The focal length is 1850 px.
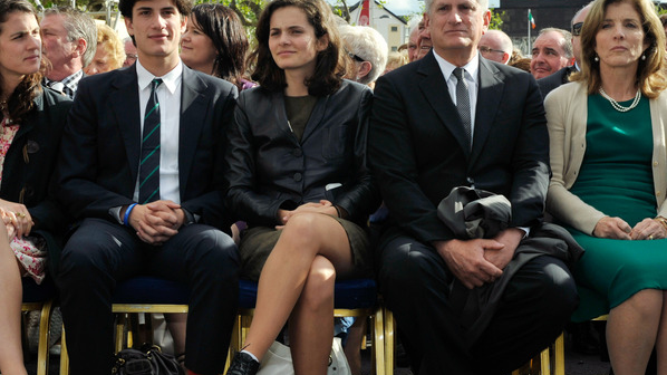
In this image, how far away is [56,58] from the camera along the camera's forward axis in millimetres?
10683

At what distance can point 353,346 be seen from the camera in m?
9.20

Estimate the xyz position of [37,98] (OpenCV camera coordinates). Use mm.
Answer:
(-1331, -399, 8318)

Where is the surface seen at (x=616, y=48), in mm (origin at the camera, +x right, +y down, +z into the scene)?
(1212, -595, 7977)

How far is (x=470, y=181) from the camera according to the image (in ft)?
24.9

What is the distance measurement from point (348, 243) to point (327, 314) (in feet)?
1.33

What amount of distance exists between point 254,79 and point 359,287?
149cm

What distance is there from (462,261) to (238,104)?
5.35ft

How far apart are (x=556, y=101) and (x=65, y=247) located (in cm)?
227

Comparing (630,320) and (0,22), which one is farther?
(0,22)

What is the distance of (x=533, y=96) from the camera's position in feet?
25.8

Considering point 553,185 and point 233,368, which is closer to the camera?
point 233,368

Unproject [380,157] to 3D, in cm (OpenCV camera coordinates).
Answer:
(20, -12, 767)

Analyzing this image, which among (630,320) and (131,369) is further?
(131,369)

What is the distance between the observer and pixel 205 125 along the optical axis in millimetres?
8127

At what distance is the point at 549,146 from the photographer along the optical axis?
787 centimetres

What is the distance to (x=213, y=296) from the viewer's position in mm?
6955

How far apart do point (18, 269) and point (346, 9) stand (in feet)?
143

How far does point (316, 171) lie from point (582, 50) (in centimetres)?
134

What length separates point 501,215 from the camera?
23.2 feet

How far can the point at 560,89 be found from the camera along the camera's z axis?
8.18 meters
